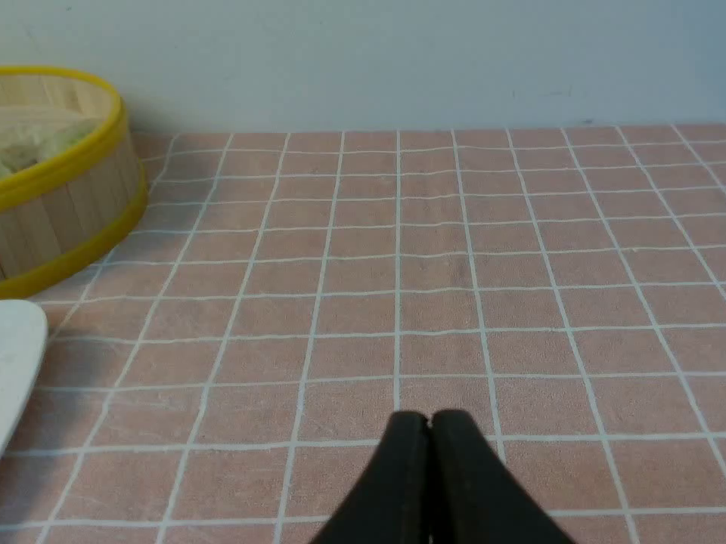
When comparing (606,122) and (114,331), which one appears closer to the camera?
(114,331)

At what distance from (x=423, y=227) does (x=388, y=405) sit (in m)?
0.172

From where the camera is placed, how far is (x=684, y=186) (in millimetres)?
502

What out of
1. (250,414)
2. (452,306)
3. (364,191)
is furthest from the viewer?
(364,191)

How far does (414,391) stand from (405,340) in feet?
0.133

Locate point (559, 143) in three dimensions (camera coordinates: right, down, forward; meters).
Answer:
(0.166, -0.109, 0.575)

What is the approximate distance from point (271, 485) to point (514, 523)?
0.239 meters

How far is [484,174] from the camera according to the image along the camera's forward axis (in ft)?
1.753

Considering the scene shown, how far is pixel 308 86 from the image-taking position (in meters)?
0.598

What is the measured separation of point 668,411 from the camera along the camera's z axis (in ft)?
1.047

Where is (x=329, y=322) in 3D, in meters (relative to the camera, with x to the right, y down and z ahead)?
(-0.019, 0.029, 0.394)

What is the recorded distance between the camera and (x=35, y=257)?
43.2 cm

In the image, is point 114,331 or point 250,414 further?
point 114,331

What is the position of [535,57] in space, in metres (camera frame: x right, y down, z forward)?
(0.145, -0.179, 0.570)

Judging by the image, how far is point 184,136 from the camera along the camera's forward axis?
2.051 ft

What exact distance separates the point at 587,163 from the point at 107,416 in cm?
39.6

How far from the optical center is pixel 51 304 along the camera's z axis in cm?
42.7

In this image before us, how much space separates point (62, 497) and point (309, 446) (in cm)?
10.7

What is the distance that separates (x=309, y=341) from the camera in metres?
0.380

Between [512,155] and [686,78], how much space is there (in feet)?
0.546

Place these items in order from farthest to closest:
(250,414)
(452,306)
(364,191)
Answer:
1. (364,191)
2. (452,306)
3. (250,414)

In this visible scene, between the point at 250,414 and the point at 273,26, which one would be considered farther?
the point at 273,26

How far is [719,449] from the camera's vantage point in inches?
11.75
